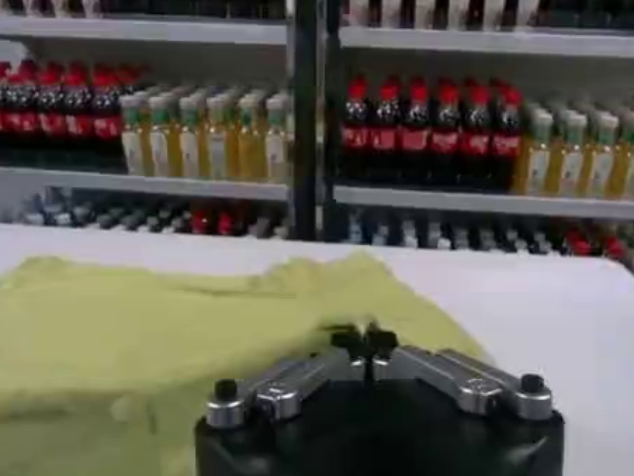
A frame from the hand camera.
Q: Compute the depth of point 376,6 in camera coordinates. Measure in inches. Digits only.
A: 41.1
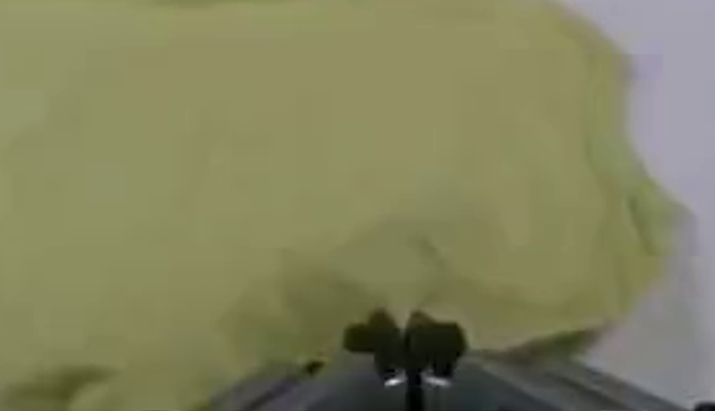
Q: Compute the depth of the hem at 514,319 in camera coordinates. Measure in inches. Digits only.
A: 12.9
